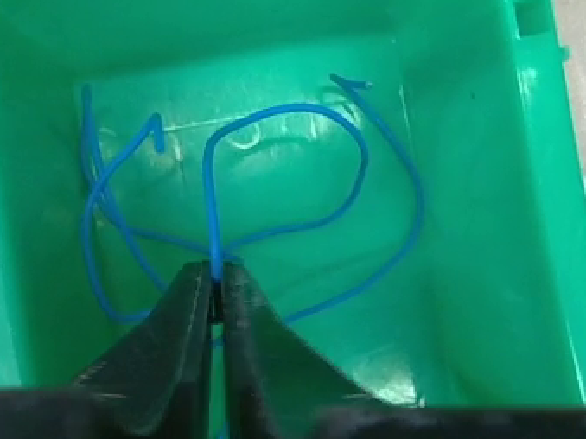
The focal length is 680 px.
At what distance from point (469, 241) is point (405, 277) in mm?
40

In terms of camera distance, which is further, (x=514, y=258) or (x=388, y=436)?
(x=514, y=258)

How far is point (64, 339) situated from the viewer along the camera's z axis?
15.1cm

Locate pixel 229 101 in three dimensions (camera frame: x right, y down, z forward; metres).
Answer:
(-0.020, -0.036, 0.204)

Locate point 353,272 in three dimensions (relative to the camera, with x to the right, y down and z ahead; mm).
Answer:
(18, 16, 208)

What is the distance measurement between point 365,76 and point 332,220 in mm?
44

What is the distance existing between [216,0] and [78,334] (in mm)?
88

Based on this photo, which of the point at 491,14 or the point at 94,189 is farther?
the point at 94,189

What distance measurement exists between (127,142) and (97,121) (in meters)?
0.011

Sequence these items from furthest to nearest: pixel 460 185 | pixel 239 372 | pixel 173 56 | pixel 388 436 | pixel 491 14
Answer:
pixel 173 56 > pixel 460 185 > pixel 491 14 > pixel 239 372 > pixel 388 436

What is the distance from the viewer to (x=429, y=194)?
200 millimetres

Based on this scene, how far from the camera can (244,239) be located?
0.204m

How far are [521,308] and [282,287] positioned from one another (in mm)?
78

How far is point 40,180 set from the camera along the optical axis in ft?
0.504

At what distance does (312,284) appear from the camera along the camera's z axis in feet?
0.680

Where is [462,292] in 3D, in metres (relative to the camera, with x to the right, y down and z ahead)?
(0.044, 0.019, 0.184)

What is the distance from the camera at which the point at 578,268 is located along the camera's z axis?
13.5 centimetres

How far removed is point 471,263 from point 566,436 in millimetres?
143

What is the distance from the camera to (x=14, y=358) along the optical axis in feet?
0.410

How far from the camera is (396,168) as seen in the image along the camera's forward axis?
0.208 meters

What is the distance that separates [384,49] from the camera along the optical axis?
8.08 inches

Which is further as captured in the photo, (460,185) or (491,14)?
(460,185)

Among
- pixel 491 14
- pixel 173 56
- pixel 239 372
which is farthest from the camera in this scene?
pixel 173 56
